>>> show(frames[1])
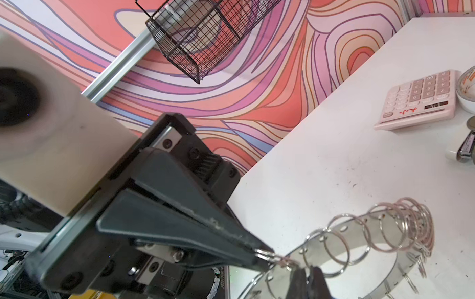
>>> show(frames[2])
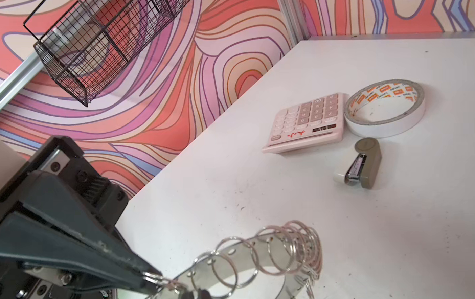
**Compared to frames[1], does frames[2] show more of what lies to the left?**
no

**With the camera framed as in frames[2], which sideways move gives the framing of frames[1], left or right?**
left

